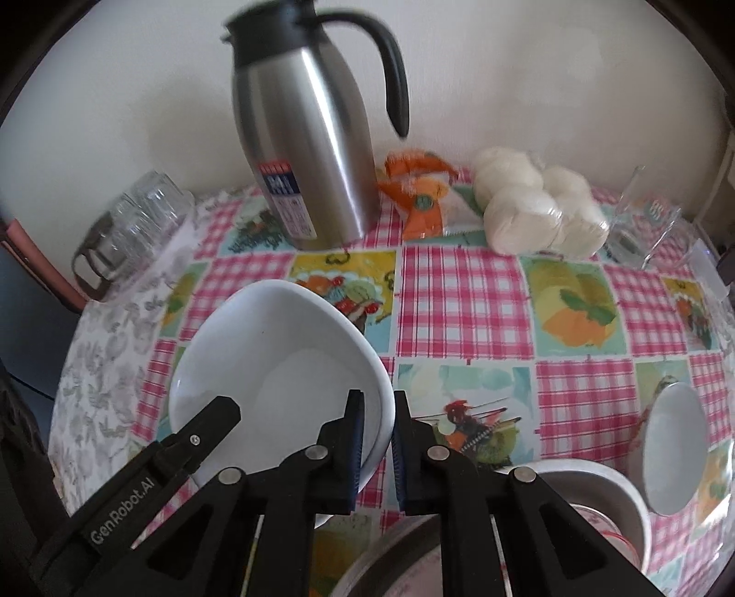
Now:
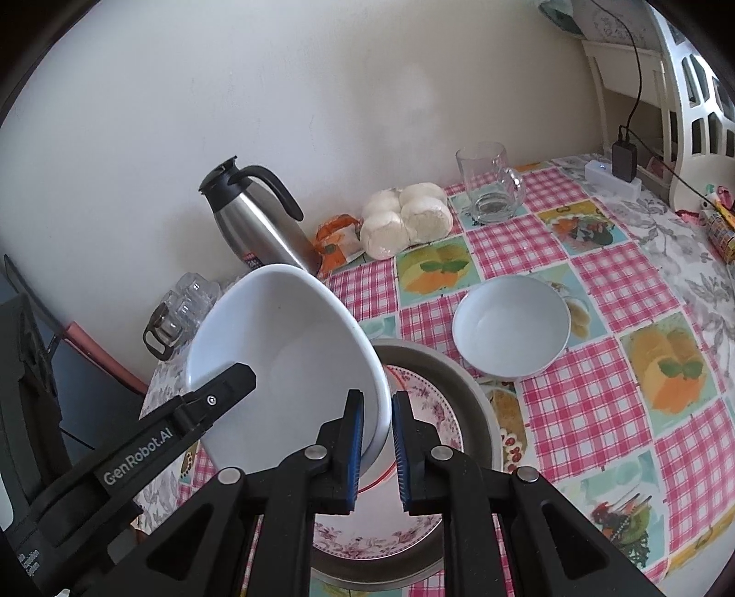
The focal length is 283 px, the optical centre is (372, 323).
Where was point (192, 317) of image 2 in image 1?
[144, 241]
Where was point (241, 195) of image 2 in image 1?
[304, 54]
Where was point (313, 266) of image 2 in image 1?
[370, 211]
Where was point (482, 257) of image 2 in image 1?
[627, 316]
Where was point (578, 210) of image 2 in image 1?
[690, 292]
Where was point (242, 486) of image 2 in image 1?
on the gripper
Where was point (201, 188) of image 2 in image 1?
[230, 23]
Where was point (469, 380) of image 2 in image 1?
[644, 524]
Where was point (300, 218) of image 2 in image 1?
[403, 132]
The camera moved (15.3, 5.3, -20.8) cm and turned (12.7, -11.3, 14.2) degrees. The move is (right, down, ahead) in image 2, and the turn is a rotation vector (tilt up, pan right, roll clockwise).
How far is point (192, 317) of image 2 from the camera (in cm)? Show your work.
Match in image 1: (144, 241)
Lens distortion: too large to triangulate
Depth ≈ 61.4 cm
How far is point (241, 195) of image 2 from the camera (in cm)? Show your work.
Match in image 1: (304, 54)
Lens distortion: too large to triangulate
Depth ≈ 40.2 cm
